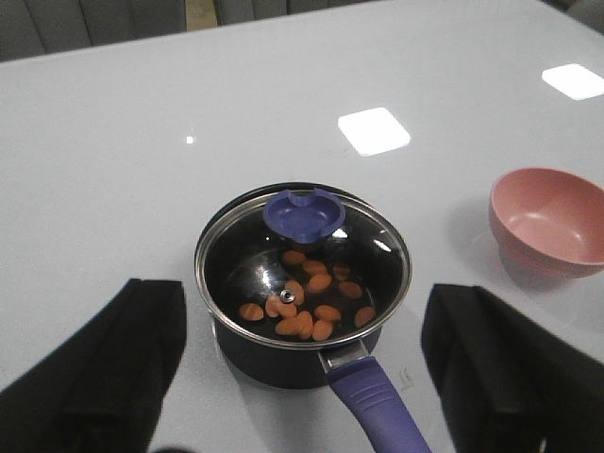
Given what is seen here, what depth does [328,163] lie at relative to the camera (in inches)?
23.27

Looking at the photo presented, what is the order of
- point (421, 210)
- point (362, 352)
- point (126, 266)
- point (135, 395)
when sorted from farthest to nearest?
point (421, 210) > point (126, 266) > point (362, 352) > point (135, 395)

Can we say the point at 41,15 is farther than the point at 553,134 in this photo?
Yes

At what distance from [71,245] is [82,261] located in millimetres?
27

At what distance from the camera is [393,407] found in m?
0.283

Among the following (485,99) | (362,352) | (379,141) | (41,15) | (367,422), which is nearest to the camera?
(367,422)

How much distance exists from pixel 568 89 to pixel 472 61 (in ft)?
0.506

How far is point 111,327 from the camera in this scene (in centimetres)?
8.6

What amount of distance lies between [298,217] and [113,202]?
28.2cm

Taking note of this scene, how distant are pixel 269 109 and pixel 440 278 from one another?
0.350 metres

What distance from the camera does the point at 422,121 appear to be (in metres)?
0.663

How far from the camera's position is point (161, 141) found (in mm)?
612

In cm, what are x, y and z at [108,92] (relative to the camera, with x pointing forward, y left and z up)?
(68.8, 28.8, 16.6)

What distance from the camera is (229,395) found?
1.253 ft

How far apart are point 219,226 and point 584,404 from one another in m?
0.350

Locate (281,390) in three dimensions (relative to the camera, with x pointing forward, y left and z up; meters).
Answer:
(0.386, 0.018, -0.154)

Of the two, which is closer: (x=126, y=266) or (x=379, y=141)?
(x=126, y=266)

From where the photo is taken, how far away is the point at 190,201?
0.534 m

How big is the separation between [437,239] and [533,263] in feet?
0.324

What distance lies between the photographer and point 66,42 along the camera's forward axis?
3.757 feet

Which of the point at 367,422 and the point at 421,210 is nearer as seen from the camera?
the point at 367,422

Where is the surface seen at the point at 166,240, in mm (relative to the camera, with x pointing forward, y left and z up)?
(492, 145, -37)

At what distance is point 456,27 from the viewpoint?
0.875 meters
